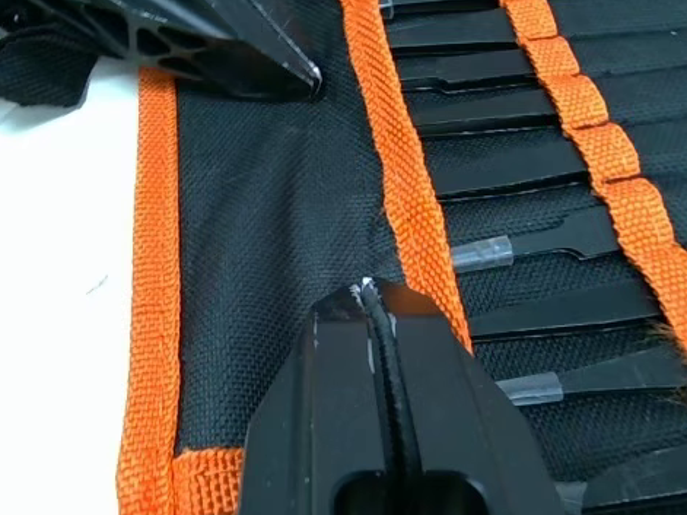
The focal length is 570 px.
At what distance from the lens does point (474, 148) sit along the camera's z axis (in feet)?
0.406

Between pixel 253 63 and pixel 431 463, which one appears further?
pixel 253 63

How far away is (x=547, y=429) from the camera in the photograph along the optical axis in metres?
0.095

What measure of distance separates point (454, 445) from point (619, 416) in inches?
1.89

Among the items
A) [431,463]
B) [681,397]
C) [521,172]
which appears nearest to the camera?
[431,463]

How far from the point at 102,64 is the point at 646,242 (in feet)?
0.437

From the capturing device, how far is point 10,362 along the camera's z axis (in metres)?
0.104

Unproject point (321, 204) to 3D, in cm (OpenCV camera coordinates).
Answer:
(-0.5, -1.1, 11.7)

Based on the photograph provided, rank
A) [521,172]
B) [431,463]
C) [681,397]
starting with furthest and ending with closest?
1. [521,172]
2. [681,397]
3. [431,463]

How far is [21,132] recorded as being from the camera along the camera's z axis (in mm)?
136

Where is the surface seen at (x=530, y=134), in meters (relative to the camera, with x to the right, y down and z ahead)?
(0.040, -0.026, 0.126)

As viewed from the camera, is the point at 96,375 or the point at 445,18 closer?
the point at 96,375

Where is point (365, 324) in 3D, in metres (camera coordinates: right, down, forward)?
(0.003, 0.009, 0.077)

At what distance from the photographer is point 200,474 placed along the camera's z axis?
0.088 metres

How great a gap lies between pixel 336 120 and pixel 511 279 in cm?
5.2

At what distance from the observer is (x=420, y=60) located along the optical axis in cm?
13.7

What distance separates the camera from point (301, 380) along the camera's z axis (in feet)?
0.227

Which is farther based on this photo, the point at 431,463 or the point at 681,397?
the point at 681,397

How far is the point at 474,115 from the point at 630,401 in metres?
0.065

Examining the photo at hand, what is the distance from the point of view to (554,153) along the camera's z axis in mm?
122

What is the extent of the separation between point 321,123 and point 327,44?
2.3cm

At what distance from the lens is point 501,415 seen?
0.218 feet

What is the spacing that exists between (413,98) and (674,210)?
5.8 cm
